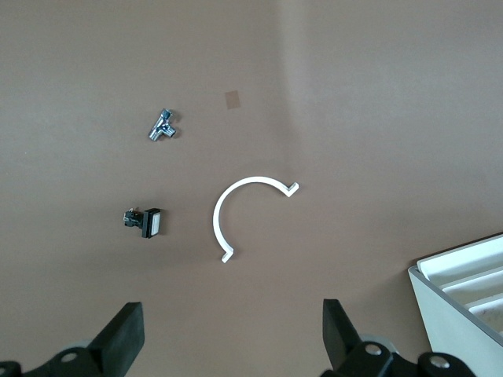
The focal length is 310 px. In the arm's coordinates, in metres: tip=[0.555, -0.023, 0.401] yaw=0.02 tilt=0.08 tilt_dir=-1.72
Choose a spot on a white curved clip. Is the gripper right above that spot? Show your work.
White curved clip: at (288, 192)
Where the gripper would land: (251, 189)
Error right in the image ~ 0.068 m
Error up in the image ~ -0.004 m
Image right, in the arm's axes = (cos(yaw), sin(yaw)) = (cos(0.02), sin(0.02)) = (1.000, 0.020)
Image up, in the arm's axes = (-sin(yaw), cos(yaw)) = (-0.020, 1.000)
Move = error right * image right + error up * image up = 0.068 * (1.000, 0.020) + (-0.004) * (-0.020, 1.000) = (0.068, -0.003) m
Target = tip + move = (0.555, -0.023) + (0.068, -0.003) = (0.623, -0.026) m
Length of the move = sqrt(0.068**2 + (-0.003)**2) = 0.068 m
Lined up (within 0.02 m)? 0.068 >= 0.02, so no
